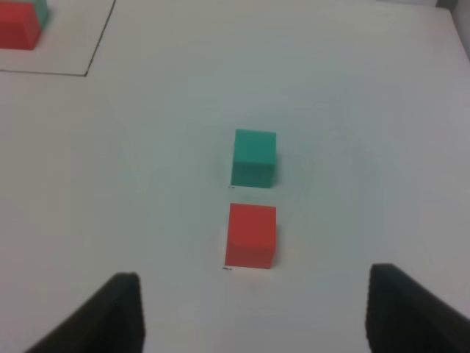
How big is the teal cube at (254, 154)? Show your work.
True span ≈ 5.4 cm
Opposite edges: (252, 186), (257, 131)
Span in the image = sqrt((257 - 252)^2 + (186 - 131)^2) = 55 px
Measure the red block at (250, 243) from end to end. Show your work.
True span ≈ 5.3 cm
Opposite edges: (249, 266), (254, 205)
Span in the image = sqrt((254 - 249)^2 + (266 - 205)^2) = 61 px
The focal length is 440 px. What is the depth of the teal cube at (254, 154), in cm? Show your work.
Distance from the camera = focal length * true span / span in the image = 440 * 5.4 / 55 = 43.2 cm
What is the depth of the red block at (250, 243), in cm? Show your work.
Distance from the camera = focal length * true span / span in the image = 440 * 5.3 / 61 = 38.2 cm
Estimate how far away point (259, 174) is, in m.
0.426
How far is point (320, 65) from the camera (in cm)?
57.8
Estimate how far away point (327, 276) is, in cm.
39.0
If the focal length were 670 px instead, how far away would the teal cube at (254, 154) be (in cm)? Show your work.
Distance from the camera = focal length * true span / span in the image = 670 * 5.4 / 55 = 65.8 cm
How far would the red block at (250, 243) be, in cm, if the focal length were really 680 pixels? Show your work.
Distance from the camera = focal length * true span / span in the image = 680 * 5.3 / 61 = 59.1 cm
